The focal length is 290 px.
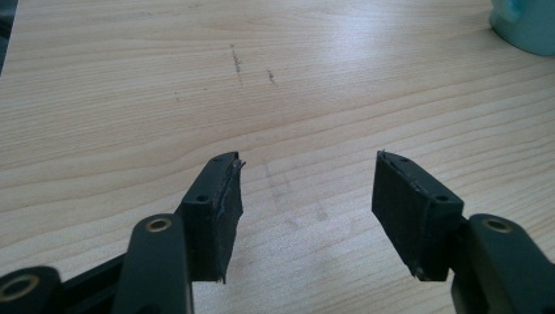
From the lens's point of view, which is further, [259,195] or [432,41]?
[432,41]

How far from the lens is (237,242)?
0.449ft

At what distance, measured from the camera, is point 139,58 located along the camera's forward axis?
197 mm

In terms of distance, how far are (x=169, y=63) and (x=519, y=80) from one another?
0.25 meters

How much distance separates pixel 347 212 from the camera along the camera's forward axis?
5.81 inches

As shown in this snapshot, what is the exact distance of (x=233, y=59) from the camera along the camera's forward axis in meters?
0.20

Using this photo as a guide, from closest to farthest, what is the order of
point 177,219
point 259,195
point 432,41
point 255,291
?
point 177,219, point 255,291, point 259,195, point 432,41

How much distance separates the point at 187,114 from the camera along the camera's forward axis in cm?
17.5

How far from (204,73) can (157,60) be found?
3.6 cm

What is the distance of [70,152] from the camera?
0.16m

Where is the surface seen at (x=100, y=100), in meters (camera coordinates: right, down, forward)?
(-0.111, -0.036, 0.176)

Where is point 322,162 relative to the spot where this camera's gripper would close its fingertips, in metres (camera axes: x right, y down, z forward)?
(0.016, -0.004, 0.049)

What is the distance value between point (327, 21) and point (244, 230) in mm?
180

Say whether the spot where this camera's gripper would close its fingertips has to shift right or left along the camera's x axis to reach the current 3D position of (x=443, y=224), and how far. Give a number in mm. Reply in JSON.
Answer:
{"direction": "right", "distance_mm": 31}

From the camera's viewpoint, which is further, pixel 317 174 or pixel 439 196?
pixel 317 174

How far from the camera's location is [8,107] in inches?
6.67

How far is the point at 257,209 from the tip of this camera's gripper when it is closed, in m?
0.04

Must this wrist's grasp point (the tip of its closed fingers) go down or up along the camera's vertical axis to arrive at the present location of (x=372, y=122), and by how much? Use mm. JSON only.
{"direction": "up", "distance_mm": 30}

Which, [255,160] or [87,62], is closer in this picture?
[255,160]

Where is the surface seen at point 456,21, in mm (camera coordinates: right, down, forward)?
(152, -115, 239)

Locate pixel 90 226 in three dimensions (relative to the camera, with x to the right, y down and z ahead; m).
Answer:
(-0.091, 0.034, 0.137)

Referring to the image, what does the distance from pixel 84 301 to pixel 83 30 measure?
21.8 cm

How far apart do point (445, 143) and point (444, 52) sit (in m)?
0.09

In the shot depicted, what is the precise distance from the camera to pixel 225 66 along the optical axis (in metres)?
0.20

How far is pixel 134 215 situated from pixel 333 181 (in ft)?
0.34

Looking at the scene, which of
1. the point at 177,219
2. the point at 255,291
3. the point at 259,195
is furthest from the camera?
the point at 259,195

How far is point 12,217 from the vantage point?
137mm
